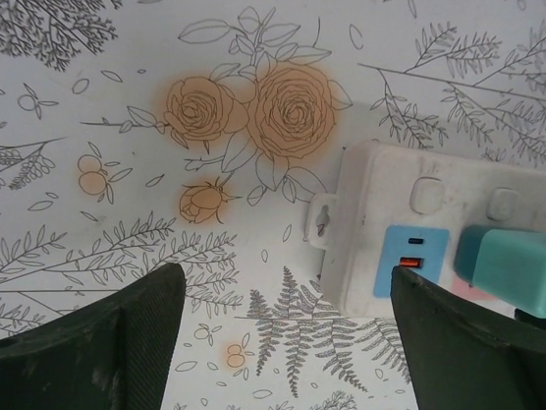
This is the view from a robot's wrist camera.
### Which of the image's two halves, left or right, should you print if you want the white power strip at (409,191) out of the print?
left

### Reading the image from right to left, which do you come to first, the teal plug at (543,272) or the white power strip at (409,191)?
the teal plug

